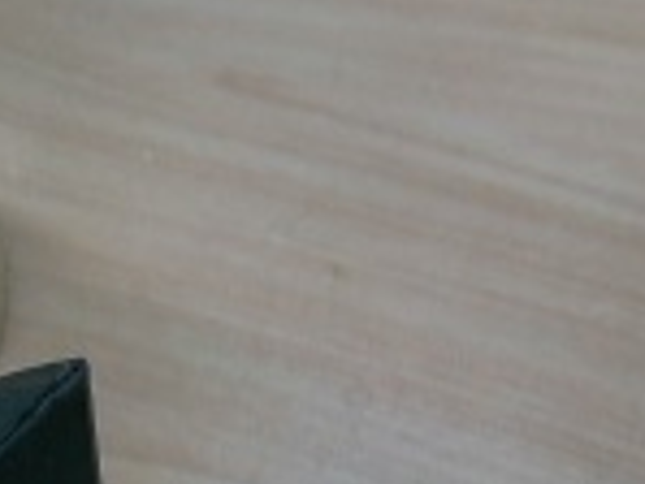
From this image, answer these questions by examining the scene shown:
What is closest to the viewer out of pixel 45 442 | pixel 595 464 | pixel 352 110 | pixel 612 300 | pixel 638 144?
pixel 45 442

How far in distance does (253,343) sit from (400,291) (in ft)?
0.105

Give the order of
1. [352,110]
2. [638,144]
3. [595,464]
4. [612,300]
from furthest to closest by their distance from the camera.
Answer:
[352,110] → [638,144] → [612,300] → [595,464]

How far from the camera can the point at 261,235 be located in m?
0.211

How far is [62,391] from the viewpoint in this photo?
0.293 ft

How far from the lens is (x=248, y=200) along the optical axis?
218 mm

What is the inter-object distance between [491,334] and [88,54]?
0.460 feet

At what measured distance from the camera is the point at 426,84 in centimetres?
23.3

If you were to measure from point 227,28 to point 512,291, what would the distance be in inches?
4.56

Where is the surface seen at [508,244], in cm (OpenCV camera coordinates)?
(4.0, 0.1, 19.8)

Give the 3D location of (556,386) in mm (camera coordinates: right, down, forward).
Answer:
(44, 27, 174)

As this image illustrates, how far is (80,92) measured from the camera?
252 mm

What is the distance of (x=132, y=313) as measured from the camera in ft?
0.666

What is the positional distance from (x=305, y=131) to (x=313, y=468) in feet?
0.293

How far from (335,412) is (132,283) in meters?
0.057

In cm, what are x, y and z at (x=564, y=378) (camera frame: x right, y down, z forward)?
(4.6, 2.6, 17.5)

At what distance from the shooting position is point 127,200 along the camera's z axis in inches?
8.84

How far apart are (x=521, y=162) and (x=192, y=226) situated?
7.5 cm

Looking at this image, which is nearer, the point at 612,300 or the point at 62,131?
the point at 612,300

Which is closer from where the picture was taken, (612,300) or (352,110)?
(612,300)

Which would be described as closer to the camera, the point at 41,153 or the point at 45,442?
the point at 45,442

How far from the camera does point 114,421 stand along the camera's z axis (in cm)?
18.7

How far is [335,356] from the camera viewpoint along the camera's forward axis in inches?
7.36
